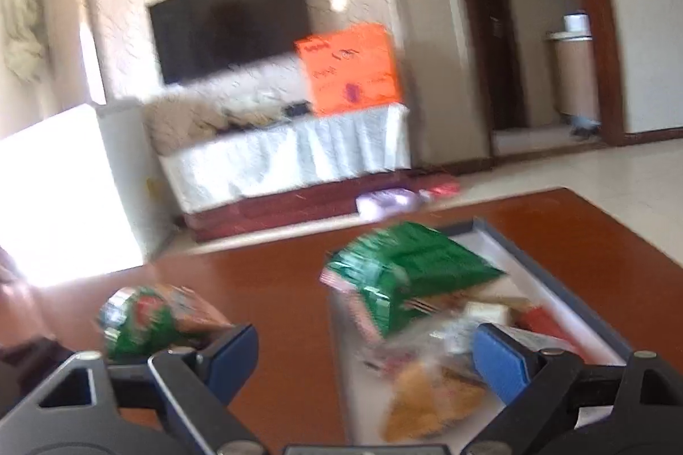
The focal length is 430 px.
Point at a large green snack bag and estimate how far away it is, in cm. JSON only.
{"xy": [395, 273], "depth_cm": 32.4}
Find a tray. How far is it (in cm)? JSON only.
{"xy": [364, 392], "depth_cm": 28.4}
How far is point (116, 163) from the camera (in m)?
1.832
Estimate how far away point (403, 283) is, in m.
0.321
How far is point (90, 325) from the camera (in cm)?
46.7
